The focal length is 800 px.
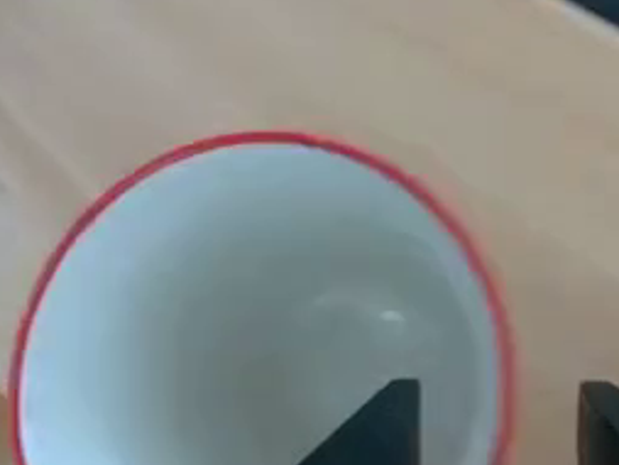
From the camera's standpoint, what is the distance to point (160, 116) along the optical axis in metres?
0.27

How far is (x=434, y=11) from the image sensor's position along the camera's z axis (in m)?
0.26

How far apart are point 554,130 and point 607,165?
19 mm

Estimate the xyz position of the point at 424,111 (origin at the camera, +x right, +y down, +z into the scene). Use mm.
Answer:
(36, -38, 248)

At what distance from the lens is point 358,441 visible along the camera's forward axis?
0.09 m

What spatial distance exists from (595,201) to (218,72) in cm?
12.8

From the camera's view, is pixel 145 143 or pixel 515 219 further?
pixel 145 143

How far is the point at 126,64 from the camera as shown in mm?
279

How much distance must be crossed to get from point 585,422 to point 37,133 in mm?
229

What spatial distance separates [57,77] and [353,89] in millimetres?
100

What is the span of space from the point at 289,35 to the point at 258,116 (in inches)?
1.12

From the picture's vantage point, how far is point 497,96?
0.24m

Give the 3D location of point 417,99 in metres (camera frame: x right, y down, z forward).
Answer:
(0.034, -0.042, 0.250)

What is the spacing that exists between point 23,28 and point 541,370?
0.20 meters

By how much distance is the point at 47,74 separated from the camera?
0.932 ft

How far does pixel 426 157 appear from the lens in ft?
0.80

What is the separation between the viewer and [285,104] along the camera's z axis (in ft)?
0.86

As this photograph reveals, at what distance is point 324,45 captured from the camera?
26.2 cm

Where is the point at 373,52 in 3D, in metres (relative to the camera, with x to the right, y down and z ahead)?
(0.021, -0.057, 0.257)
